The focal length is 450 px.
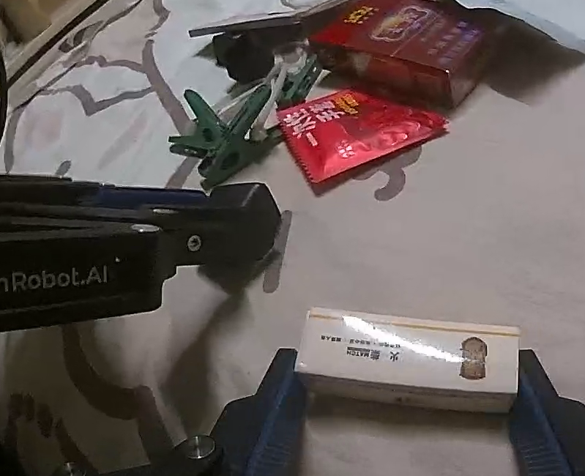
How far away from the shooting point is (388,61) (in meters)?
0.20

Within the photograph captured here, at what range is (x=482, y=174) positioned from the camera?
15.9 cm

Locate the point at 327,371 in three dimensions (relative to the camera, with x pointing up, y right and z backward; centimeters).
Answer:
(-3.3, 0.8, -10.8)

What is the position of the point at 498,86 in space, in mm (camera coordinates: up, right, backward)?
(73, 94, -189)

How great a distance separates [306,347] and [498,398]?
1.95 inches

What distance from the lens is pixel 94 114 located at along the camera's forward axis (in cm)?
32.6

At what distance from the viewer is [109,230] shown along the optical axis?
0.10 m

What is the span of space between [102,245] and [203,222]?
0.06 meters

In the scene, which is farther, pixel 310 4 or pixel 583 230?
pixel 310 4

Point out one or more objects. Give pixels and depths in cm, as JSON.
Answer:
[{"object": "bed sheet", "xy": [549, 216], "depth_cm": 13.6}, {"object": "small white matchbox", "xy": [406, 362], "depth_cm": 10.4}]

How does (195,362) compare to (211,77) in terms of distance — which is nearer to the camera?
(195,362)

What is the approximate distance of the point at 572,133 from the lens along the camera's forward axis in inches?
6.10

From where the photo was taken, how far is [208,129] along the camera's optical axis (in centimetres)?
23.1

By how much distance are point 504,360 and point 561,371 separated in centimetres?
2.4

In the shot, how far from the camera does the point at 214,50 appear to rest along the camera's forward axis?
31.0 centimetres

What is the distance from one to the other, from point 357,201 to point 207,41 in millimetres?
245

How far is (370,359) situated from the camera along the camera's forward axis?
0.11 m
